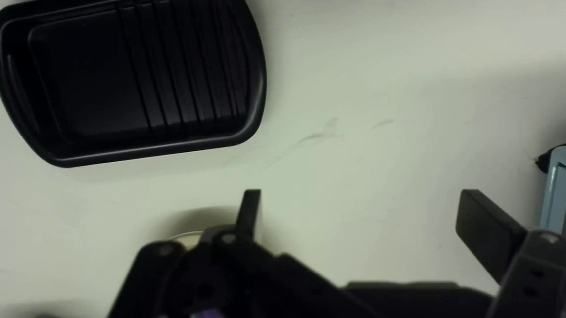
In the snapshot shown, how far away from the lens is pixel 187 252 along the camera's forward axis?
0.114 m

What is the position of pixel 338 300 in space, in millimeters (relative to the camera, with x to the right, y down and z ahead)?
(13, 32, 82)

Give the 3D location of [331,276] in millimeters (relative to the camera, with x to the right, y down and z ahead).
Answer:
(55, 134, 411)

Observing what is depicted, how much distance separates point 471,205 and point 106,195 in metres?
0.379

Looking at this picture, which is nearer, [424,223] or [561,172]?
[561,172]

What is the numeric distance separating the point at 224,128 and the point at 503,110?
26.0 centimetres

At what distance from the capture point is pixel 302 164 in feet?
1.214

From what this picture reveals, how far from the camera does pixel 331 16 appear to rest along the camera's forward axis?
0.321m

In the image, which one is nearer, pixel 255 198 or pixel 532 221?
pixel 255 198

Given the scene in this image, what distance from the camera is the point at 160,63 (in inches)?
13.62

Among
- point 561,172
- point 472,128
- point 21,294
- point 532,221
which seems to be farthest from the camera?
point 21,294

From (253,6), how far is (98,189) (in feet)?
0.855

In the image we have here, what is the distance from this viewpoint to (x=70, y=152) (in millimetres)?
370

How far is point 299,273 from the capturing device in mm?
92

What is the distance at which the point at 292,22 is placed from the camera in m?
0.326

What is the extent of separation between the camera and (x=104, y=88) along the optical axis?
0.362 metres

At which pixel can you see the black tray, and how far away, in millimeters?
[87, 76], 360 millimeters

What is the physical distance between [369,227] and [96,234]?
313mm
